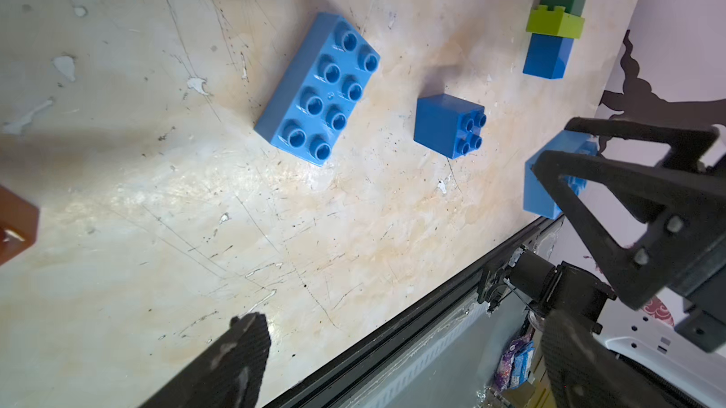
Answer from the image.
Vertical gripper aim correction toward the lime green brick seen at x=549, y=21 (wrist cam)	up
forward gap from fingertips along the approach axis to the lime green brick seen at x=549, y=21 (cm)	24.4
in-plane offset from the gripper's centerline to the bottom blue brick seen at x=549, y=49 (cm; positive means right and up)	(14.7, 4.6)
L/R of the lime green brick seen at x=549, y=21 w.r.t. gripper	right
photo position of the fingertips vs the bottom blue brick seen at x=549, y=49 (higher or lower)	lower
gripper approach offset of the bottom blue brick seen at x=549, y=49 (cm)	25.3
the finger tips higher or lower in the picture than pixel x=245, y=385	higher
